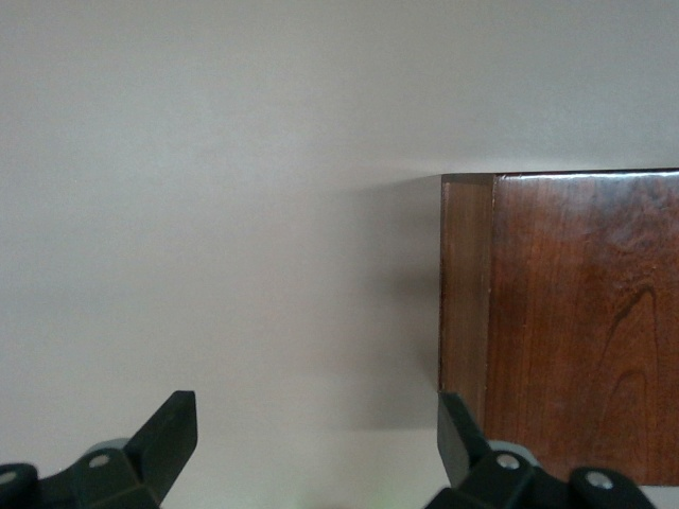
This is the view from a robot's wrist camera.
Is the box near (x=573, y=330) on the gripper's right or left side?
Hmm, right.
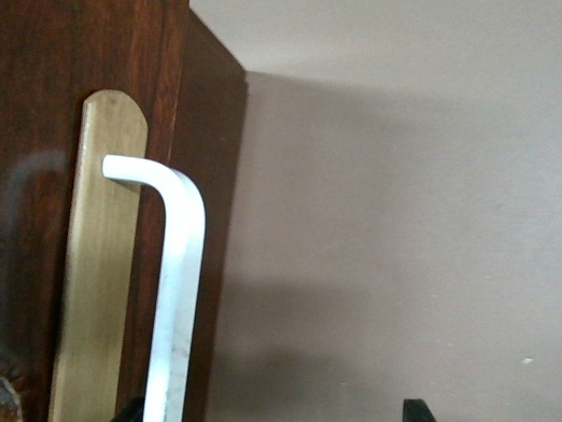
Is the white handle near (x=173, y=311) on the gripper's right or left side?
Hmm, left.
